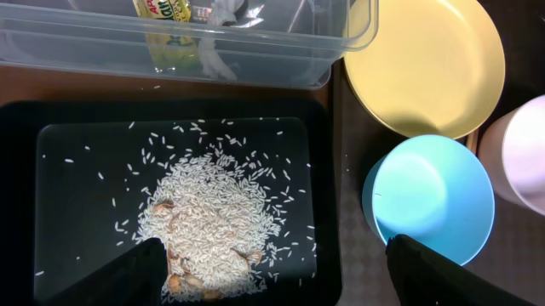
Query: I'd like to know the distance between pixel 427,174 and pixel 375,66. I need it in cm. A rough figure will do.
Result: 13 centimeters
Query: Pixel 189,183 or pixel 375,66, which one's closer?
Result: pixel 189,183
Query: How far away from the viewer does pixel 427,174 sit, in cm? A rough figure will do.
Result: 29 centimeters
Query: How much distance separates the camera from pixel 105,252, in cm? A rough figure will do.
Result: 24 centimeters
